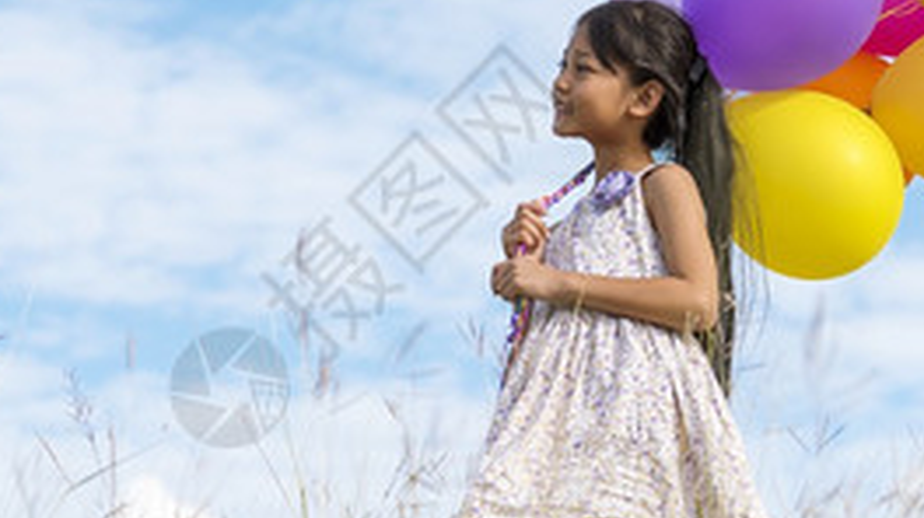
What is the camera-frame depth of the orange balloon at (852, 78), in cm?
368.9
